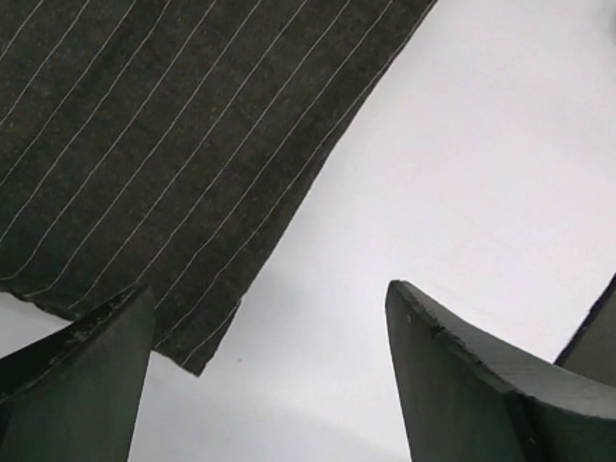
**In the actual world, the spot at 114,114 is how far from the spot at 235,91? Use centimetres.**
approx. 4.3 centimetres

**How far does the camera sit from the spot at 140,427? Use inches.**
approx. 8.6 inches

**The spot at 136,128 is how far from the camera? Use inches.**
approx. 7.3 inches

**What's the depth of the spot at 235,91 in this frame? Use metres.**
approx. 0.189 metres

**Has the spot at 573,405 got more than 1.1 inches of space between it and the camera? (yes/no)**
yes

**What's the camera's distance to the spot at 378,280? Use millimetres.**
approx. 221 millimetres

